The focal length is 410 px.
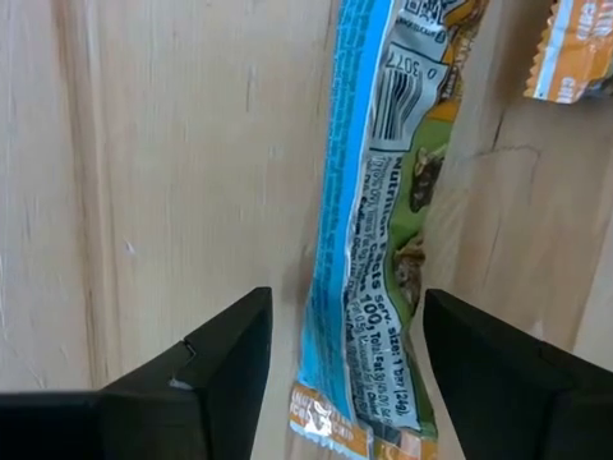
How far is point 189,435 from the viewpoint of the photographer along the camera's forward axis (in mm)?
52

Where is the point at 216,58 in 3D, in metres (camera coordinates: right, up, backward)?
(-0.021, 0.040, -0.097)

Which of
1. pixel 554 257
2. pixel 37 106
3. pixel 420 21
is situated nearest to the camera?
pixel 420 21

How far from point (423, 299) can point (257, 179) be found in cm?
5.6

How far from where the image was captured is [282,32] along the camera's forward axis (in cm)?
9.6

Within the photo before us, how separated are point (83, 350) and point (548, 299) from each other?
13.3 centimetres

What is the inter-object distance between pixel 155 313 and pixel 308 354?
0.140 feet

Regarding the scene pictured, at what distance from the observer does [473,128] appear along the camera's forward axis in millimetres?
105

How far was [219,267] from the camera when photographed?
0.110m

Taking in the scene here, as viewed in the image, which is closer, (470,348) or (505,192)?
(470,348)

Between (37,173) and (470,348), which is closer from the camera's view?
(470,348)

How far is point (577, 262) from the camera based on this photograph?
118 mm

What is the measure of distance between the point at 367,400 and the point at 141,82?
92 mm

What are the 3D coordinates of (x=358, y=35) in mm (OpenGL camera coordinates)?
(10, 36, -76)

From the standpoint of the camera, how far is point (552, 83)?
91 mm

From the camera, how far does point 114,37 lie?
94 mm

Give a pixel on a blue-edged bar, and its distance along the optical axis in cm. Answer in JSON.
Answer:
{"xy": [378, 152], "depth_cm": 8.1}

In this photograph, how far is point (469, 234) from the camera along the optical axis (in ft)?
0.370
